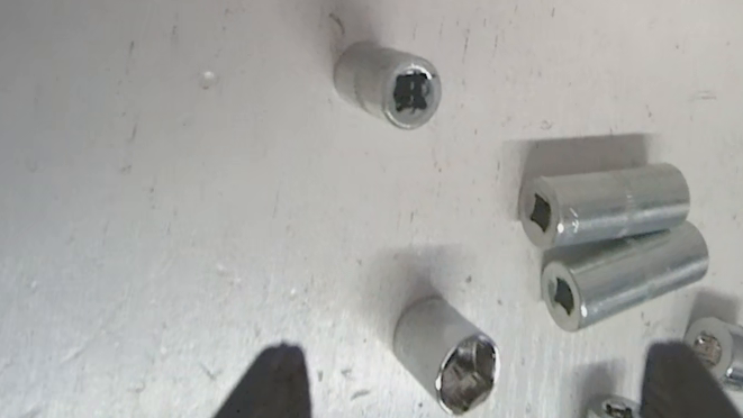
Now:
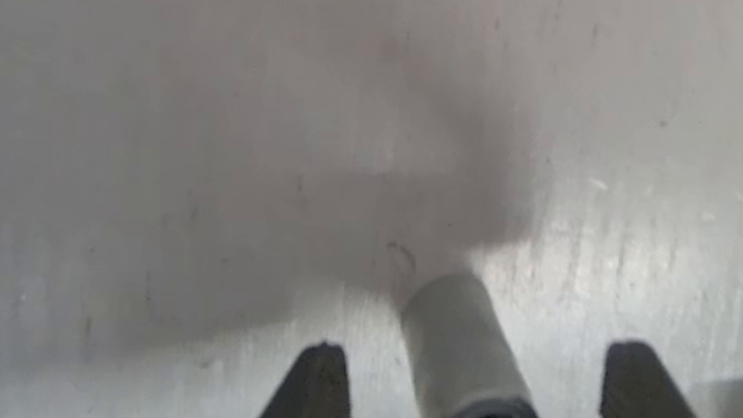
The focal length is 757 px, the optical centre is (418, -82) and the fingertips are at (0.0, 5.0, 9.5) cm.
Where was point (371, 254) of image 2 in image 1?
[318, 20]
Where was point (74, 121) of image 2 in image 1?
out of view
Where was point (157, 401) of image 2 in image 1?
[174, 111]
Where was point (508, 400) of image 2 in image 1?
[424, 68]
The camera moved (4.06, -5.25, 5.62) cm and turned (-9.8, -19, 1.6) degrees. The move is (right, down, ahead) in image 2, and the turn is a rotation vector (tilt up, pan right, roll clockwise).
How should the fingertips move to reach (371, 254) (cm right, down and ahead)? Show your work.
Same point in image 1: (318, 20)
Lens distortion: small
Corrected for the turn = (318, 20) rotated by (9.8, 19, -1.6) degrees = (573, -112)
Disparity in y = -112 - 254 = -366 px
Pixels from centre = -112 - (-82) = -30 px
Depth = (focal length · move down - pixels from centre · move ahead) / disparity = (757 · (-5.25) - (-30) · 5.62) / (-366) = (-3974.25 - (-168.6)) / (-366) = -3805.65 / (-366) = 10.4 cm
Right of the camera ≈ -0.7 cm
Down from the camera ≈ 4.3 cm
Offset = (right, down, depth) - fingertips = (-0.7, 4.3, 10.4) - (0.0, 5.0, 9.5) = (-0.7, -0.7, 0.9) cm
Between the fingers? maybe
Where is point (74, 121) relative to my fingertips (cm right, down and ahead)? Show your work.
Same point in image 1: out of view, so can't triangulate
Estimated depth ≈ 9.7 cm
Right of the camera ≈ -4.4 cm
Down from the camera ≈ 2.4 cm
Offset = (right, down, depth) - fingertips = (-4.4, 2.4, 9.7) - (0.0, 5.0, 9.5) = (-4.4, -2.6, 0.2) cm
Between the fingers? no
